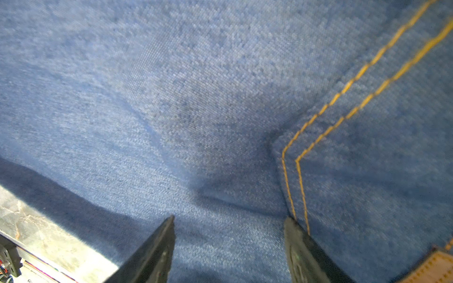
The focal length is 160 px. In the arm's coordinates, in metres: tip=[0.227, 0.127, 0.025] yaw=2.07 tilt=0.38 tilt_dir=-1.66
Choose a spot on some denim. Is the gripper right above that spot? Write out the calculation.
Denim: pixel (158, 99)
Spot straight below the gripper: (232, 212)
Offset right in the picture ≈ -0.037 m
Offset up in the picture ≈ 0.069 m
Picture right, in the arm's axes = (cos(yaw), sin(yaw)) = (cos(2.07), sin(2.07)) = (-0.479, 0.878)
Picture up, in the arm's axes = (-sin(yaw), cos(yaw)) = (-0.878, -0.479)
Move = offset right × picture right + offset up × picture up = -0.037 × (-0.479, 0.878) + 0.069 × (-0.878, -0.479) = (-0.043, -0.066) m
New position = tip + move = (0.227, 0.127) + (-0.043, -0.066) = (0.184, 0.061) m
Distance to move = √((-0.043)² + (-0.066)²) = 0.079 m
Lined up (within 0.02 m)? 0.079 ≥ 0.02, so no
